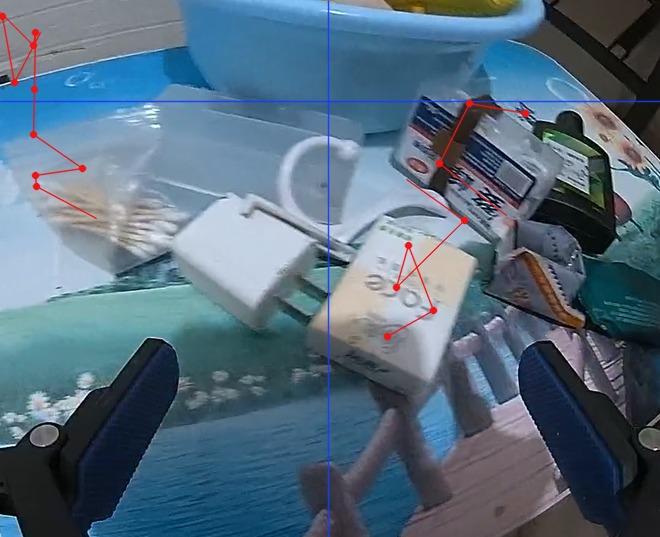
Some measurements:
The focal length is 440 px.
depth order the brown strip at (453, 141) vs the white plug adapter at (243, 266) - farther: the brown strip
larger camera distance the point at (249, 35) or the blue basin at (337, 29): the point at (249, 35)
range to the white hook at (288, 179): 170 mm
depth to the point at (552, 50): 982 mm
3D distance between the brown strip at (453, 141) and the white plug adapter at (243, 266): 112 mm
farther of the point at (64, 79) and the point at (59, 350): the point at (64, 79)
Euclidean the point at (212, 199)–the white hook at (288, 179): 40 mm
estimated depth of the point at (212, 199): 187 mm
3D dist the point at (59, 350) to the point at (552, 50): 1271 mm
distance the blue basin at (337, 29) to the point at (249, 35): 52 mm
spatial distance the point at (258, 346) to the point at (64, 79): 261 mm
